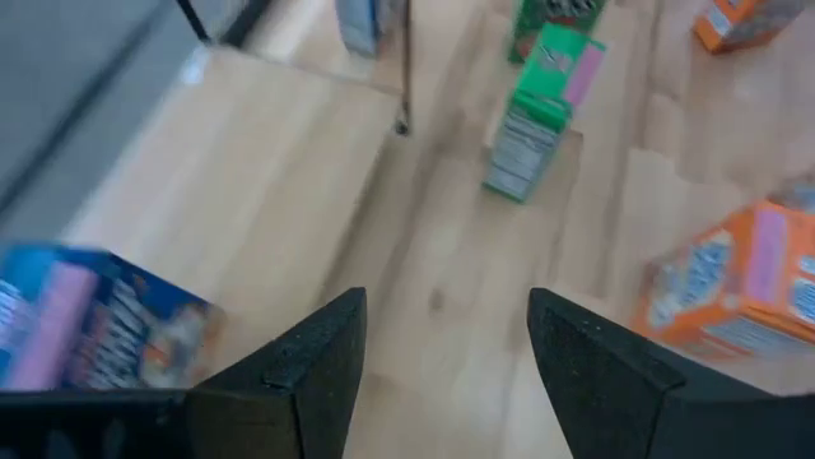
Moving the blue cereal box at <106, 329> so it sits at the green cereal box at <564, 59>: farther from the camera, or closer to the camera?
farther
For the green cereal box at <564, 59>, the stationary target, which direction must the blue cereal box at <106, 329> be moved horizontally in the image?
right
For moving the green cereal box at <564, 59> to the blue cereal box at <106, 329>, state the direction in the image: up or down.
down
